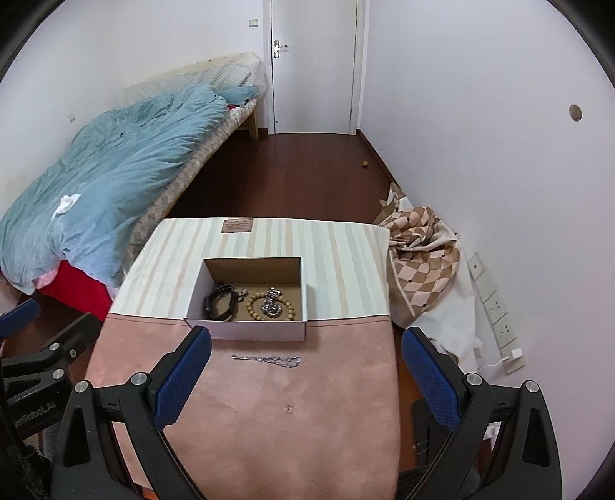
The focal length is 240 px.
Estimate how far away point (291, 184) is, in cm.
149.4
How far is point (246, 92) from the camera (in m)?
1.53
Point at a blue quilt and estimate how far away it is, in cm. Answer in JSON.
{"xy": [125, 157], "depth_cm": 63.0}
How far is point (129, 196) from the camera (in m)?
0.48
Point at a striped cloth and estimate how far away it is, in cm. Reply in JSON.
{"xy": [342, 255], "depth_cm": 48.0}
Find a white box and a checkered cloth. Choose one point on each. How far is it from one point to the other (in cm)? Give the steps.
White box: at (255, 275), depth ≈ 41.1 cm
Checkered cloth: at (426, 252), depth ≈ 78.0 cm
Difference in the image plane ≈ 52.6 cm
Depth difference = 78.0 - 41.1 = 36.9 cm
Total distance = √(difference in the image plane² + depth difference²) = √(52.6² + 36.9²) = 64.3 cm
